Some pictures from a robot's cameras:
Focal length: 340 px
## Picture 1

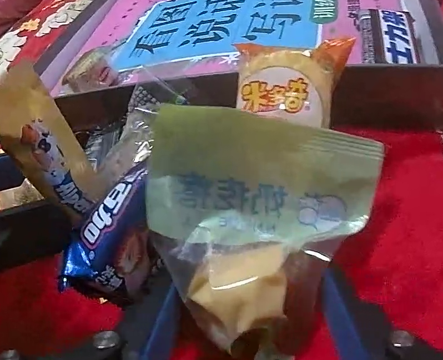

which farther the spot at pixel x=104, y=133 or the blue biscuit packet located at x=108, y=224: spot at pixel x=104, y=133
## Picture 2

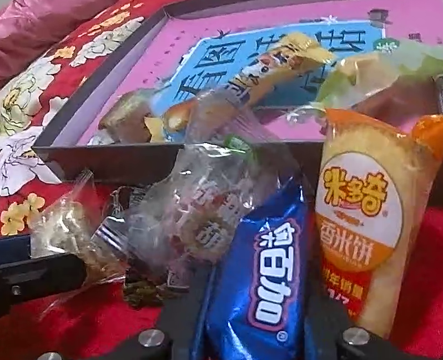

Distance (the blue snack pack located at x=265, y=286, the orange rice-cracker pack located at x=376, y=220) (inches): 1.5
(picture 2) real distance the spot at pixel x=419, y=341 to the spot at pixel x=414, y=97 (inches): 4.7
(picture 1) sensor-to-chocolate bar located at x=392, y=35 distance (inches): 5.8
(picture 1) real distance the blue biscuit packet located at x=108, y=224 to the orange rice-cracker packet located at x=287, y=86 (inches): 3.0
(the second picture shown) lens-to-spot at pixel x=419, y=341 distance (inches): 3.7
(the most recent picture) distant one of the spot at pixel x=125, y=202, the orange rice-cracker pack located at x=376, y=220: spot at pixel x=125, y=202
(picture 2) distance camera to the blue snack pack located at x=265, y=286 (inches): 3.5
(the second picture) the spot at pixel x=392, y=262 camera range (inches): 3.5
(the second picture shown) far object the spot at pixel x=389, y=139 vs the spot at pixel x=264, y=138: spot at pixel x=264, y=138
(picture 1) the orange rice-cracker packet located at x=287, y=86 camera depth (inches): 4.6
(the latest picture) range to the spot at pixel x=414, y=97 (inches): 5.9
